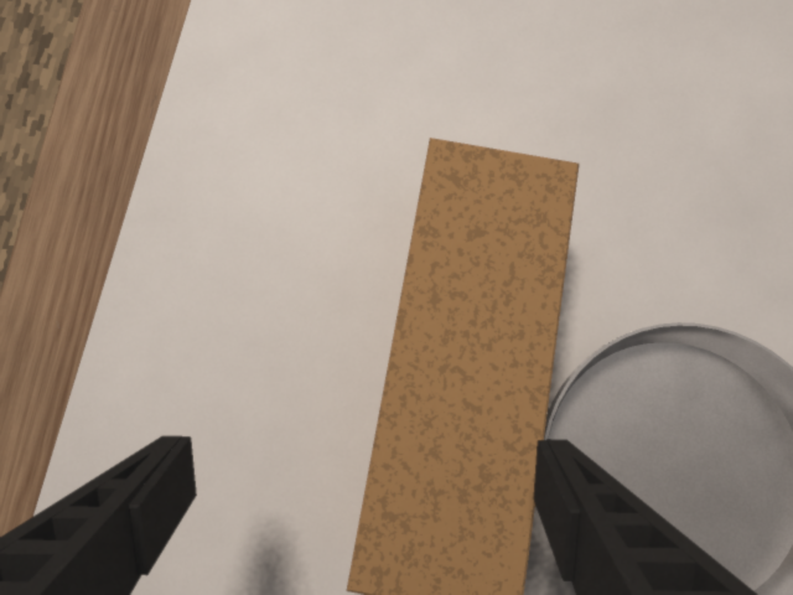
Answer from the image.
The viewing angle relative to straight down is 11°.
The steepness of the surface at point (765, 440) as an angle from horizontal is 0°.
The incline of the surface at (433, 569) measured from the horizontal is 0°.
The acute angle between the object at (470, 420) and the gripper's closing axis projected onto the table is 80°.
